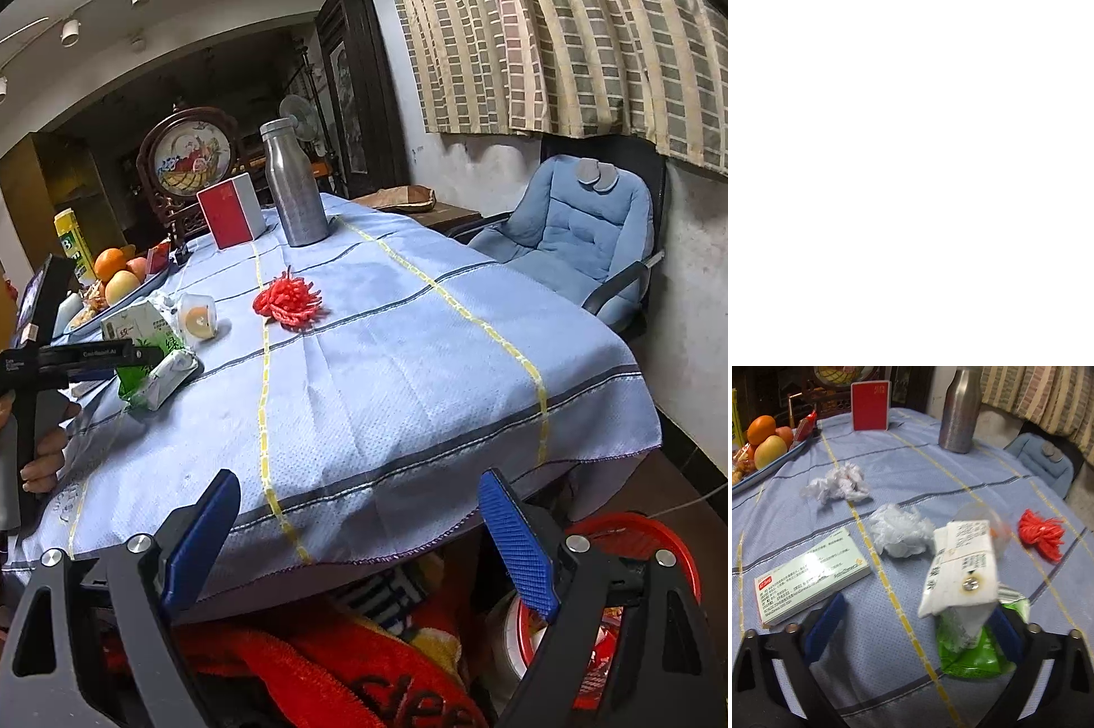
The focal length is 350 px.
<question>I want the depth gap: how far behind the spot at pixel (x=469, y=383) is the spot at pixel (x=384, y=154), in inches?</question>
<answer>Close to 59.2 inches.</answer>
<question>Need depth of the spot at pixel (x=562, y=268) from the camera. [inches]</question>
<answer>Around 32.9 inches.</answer>
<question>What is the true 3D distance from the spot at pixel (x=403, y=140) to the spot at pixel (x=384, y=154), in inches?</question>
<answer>5.7 inches or so.</answer>
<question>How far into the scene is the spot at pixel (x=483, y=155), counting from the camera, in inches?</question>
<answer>Its depth is about 46.0 inches.</answer>
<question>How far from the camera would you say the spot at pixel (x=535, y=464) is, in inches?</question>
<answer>Somewhere near 7.7 inches.</answer>
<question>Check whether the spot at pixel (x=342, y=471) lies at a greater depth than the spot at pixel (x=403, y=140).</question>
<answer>no</answer>
